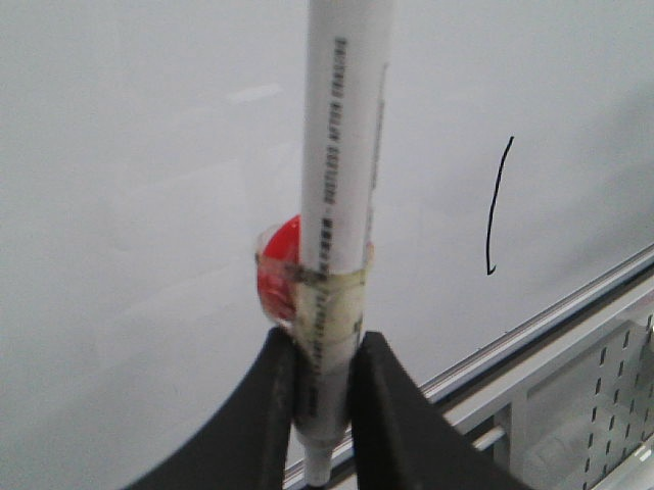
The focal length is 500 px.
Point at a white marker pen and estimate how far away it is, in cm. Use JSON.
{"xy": [348, 30], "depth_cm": 7.9}
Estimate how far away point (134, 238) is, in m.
0.223
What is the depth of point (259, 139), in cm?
23.9
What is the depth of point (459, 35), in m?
0.283
